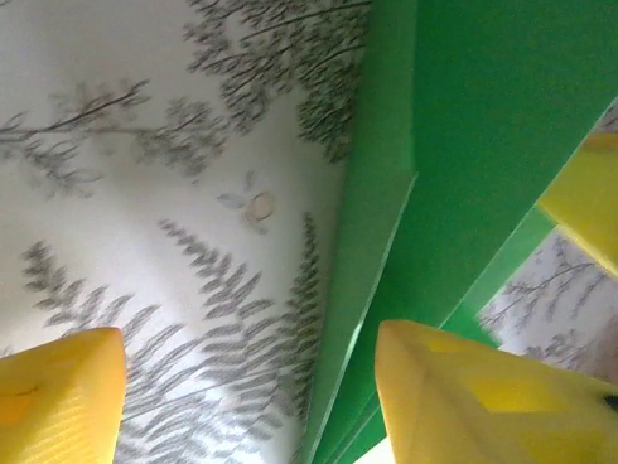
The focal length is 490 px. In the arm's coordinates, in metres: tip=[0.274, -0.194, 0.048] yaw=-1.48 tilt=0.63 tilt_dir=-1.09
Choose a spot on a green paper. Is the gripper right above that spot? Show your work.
Green paper: pixel (527, 47)
Where the gripper would land: (174, 284)
Offset right in the picture ≈ 0.056 m
Offset up in the picture ≈ 0.056 m
Picture right, in the arm's axes = (cos(yaw), sin(yaw)) = (cos(-1.48), sin(-1.48)) = (0.091, -0.996)
Picture up, in the arm's axes = (-sin(yaw), cos(yaw)) = (0.996, 0.091)
Move = offset right · picture right + offset up · picture up = 0.056 · (0.091, -0.996) + 0.056 · (0.996, 0.091) = (0.061, -0.051) m
Goal = tip + move = (0.274, -0.194) + (0.061, -0.051) = (0.335, -0.245) m
Distance to move = √(0.061² + (-0.051)²) = 0.080 m
Lined up (within 0.02 m)? 0.080 ≥ 0.02, so no
